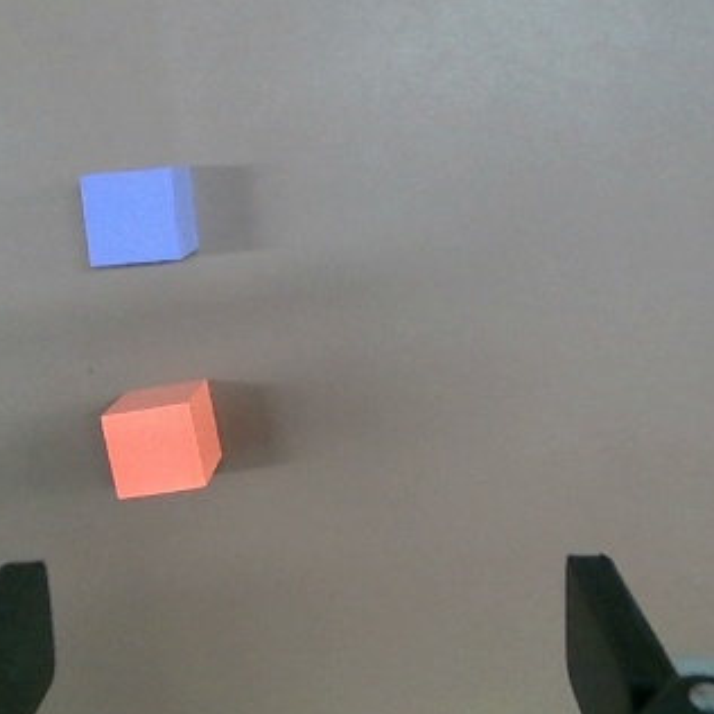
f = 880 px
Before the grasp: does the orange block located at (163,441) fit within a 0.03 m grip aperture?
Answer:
no
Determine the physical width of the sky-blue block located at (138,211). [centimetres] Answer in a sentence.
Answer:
The sky-blue block located at (138,211) measures 7.2 cm across.
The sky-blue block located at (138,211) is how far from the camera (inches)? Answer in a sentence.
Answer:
In camera coordinates, the sky-blue block located at (138,211) has a depth of 22.5 in.
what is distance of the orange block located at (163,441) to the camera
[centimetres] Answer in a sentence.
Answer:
The orange block located at (163,441) appears at a camera distance of 59.3 cm.
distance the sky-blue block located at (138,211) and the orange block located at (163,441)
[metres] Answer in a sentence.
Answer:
The estimated distance from the orange block located at (163,441) to the sky-blue block located at (138,211) is 0.157 m.
